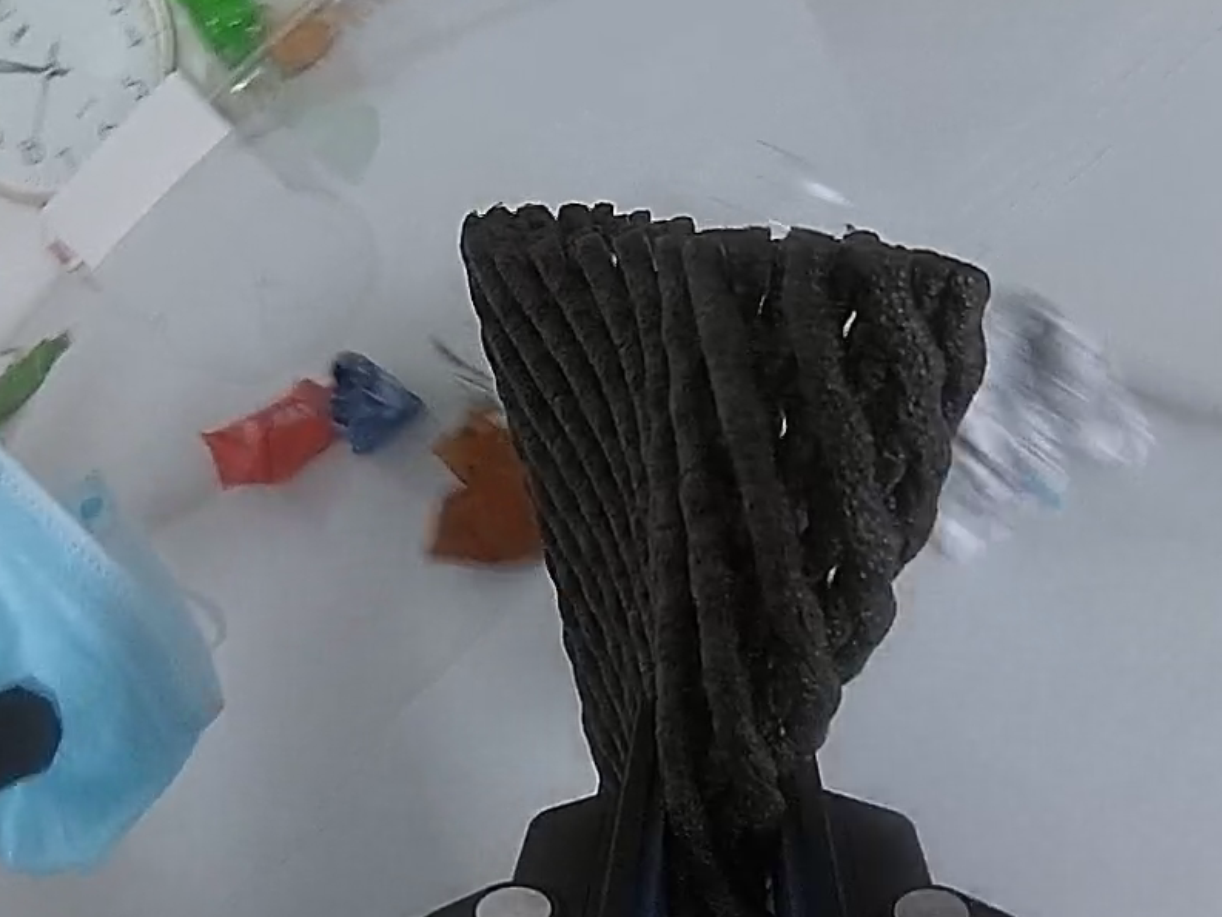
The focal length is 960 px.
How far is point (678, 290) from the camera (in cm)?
11.2
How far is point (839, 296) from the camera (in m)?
0.11
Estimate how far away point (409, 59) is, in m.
0.64
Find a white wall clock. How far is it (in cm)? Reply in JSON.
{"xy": [54, 70], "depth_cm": 67.3}
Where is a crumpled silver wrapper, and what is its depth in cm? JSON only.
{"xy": [1045, 421], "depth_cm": 22.9}
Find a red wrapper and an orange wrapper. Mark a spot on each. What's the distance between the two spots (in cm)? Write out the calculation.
Red wrapper: at (270, 436), depth: about 39.8 cm
Orange wrapper: at (483, 498), depth: about 32.8 cm
Offset across the image: about 12.3 cm
Depth offset = 39.8 - 32.8 = 7.0 cm
Total distance = sqrt(offset across the image^2 + depth offset^2) = sqrt(12.3^2 + 7.0^2) = 14.2 cm
